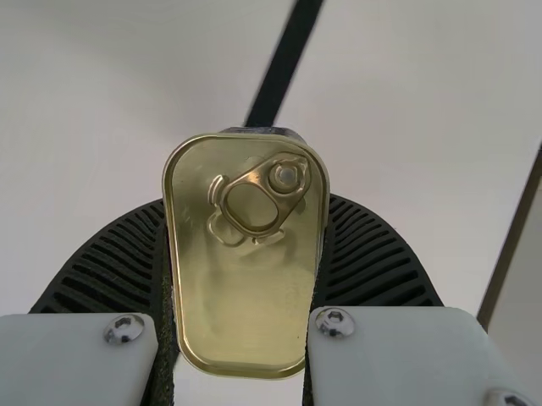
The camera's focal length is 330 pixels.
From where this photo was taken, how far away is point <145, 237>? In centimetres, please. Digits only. 10
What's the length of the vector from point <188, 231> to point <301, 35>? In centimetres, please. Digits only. 25
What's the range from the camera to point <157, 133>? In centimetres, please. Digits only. 27
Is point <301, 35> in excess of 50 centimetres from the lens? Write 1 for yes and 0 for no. 0
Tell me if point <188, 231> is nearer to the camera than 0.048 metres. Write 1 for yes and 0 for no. 0
